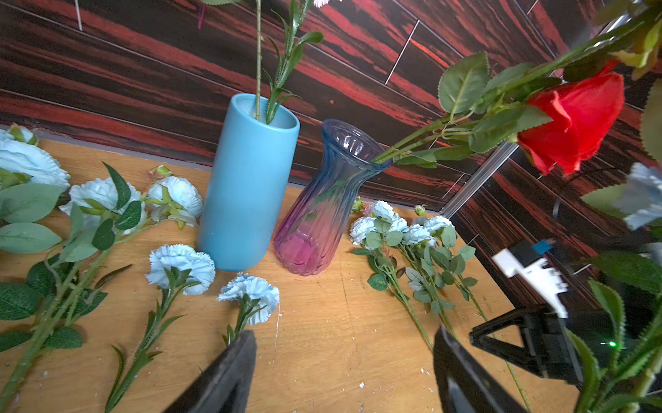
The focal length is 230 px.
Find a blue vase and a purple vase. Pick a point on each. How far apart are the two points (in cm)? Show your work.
Blue vase: at (256, 145), depth ≈ 23.0 cm
Purple vase: at (311, 230), depth ≈ 33.2 cm
Offset across the image ≈ 9.8 cm
Depth offset = 33.2 - 23.0 = 10.2 cm
Total distance = √(offset across the image² + depth offset²) = √(9.8² + 10.2²) = 14.1 cm
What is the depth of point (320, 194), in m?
0.31
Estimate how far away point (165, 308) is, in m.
0.25
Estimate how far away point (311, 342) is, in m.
0.32
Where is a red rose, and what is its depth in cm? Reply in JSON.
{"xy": [582, 105], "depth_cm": 15.3}
